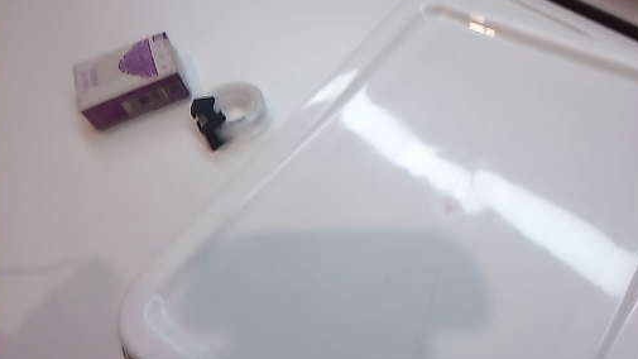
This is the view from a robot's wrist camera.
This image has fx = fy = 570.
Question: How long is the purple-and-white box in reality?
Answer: ~3.0 inches

